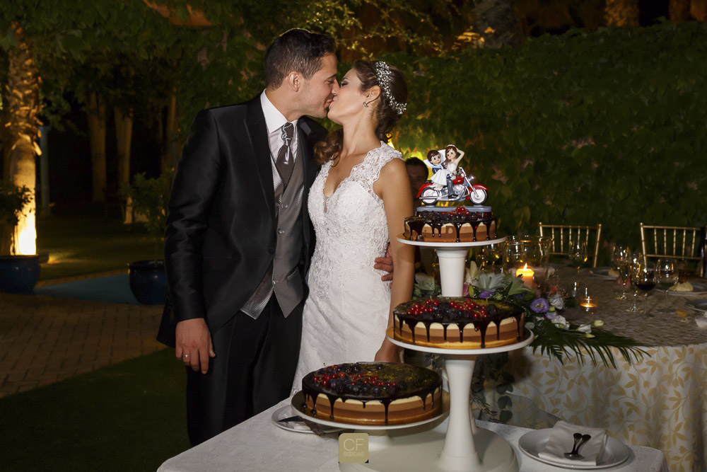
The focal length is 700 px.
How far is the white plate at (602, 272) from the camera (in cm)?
470.3
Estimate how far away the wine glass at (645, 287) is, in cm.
358.8
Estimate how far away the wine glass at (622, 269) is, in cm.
398.2
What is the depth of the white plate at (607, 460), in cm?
188.3
